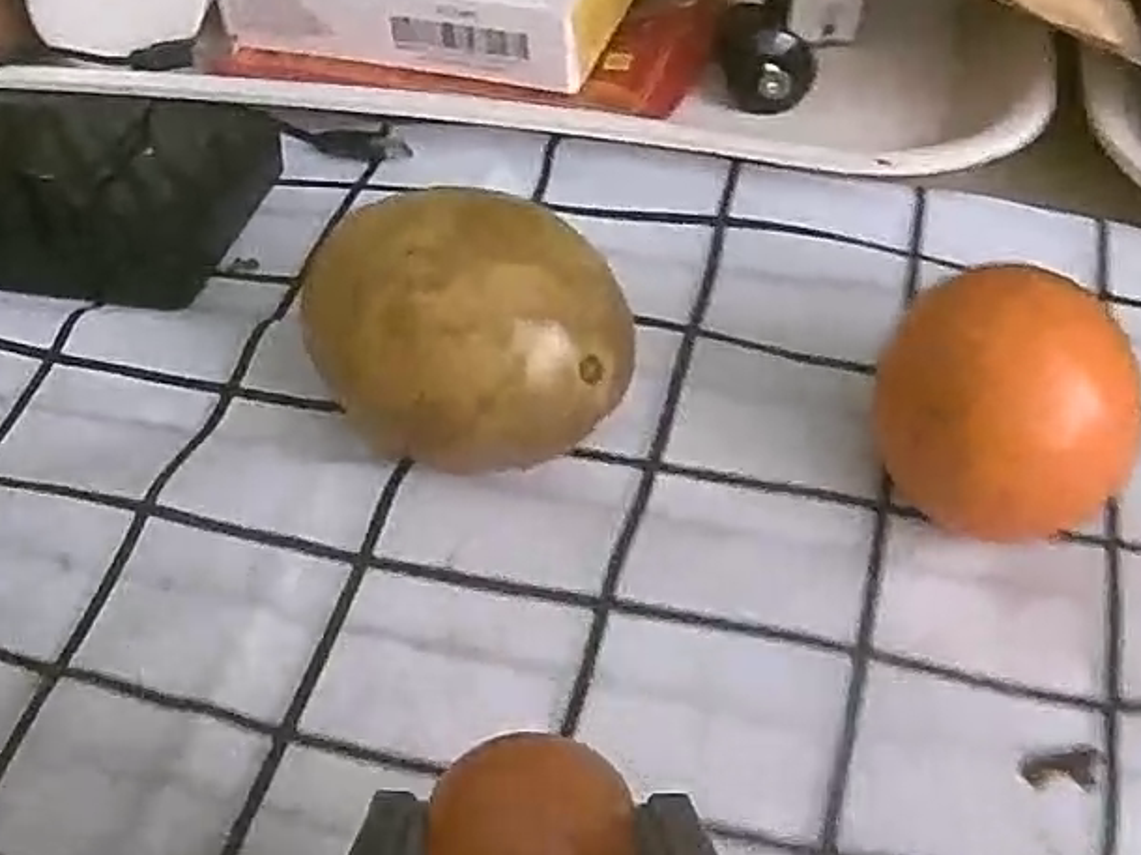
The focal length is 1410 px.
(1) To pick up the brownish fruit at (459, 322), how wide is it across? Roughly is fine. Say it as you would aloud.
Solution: six centimetres
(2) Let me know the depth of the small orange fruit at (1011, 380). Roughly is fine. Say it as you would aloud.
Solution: twenty-three centimetres
